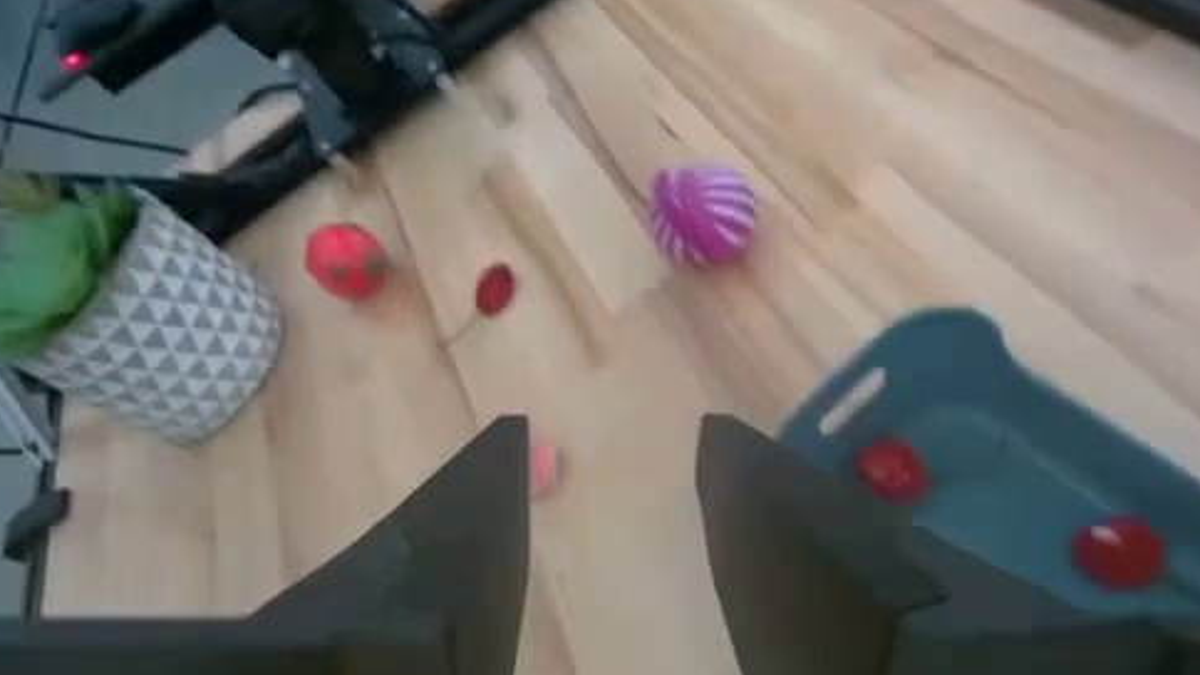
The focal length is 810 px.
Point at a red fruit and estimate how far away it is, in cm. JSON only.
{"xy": [1119, 554], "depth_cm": 26.2}
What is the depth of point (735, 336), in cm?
39.9
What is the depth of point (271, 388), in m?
0.549
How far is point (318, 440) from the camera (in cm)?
49.9
